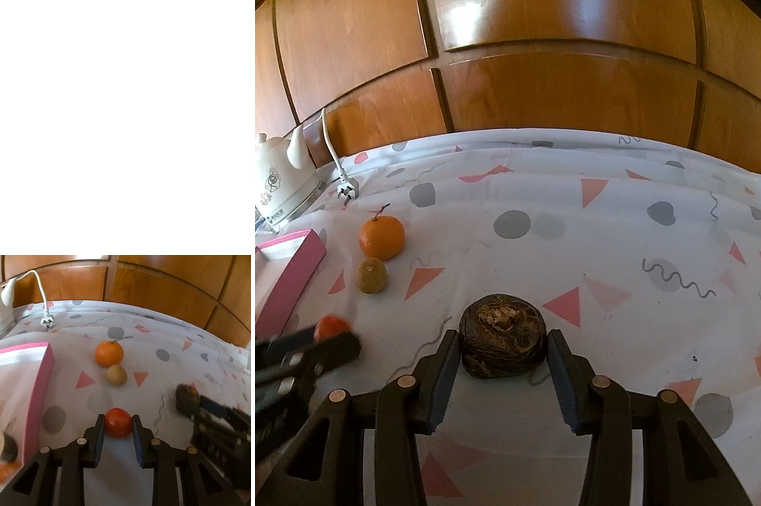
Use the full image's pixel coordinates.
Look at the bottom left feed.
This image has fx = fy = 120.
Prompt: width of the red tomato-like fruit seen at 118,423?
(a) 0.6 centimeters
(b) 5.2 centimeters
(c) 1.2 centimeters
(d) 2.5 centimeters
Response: (d)

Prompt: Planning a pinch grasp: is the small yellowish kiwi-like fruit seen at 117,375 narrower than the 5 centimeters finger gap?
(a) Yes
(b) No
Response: (a)

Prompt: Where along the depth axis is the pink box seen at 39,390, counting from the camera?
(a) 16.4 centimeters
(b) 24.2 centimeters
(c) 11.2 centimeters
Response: (c)

